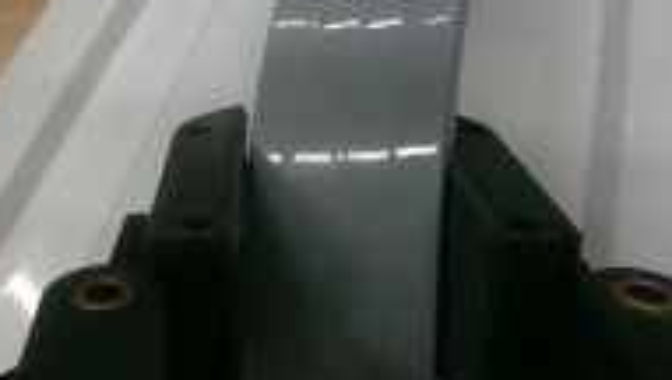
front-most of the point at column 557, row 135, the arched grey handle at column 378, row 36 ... the arched grey handle at column 378, row 36
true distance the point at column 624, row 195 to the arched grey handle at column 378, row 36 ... 64 mm
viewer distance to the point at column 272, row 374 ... 91 mm
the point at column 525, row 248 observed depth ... 73 mm
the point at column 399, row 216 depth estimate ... 87 mm
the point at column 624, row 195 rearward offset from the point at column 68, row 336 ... 72 mm
